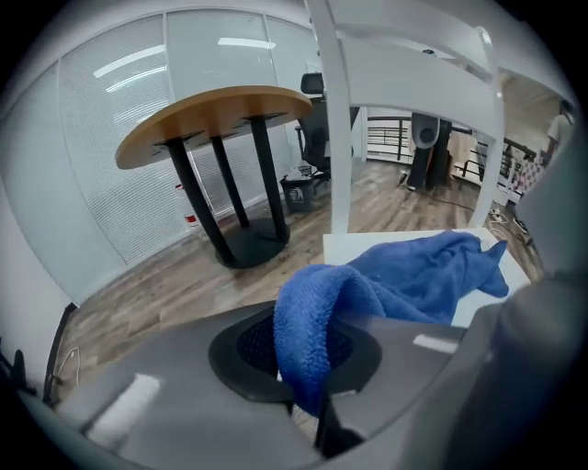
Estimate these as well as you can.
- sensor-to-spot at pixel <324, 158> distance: 118.2 centimeters.
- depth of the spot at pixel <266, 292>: 63.7 centimeters.
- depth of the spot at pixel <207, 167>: 111.3 centimeters.
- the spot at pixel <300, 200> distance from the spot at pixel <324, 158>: 48.7 centimeters.
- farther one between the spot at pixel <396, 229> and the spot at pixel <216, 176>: The spot at pixel <216, 176>.
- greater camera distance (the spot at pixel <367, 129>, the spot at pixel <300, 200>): The spot at pixel <367, 129>.
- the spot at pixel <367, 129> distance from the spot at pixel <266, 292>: 350.6 centimeters.
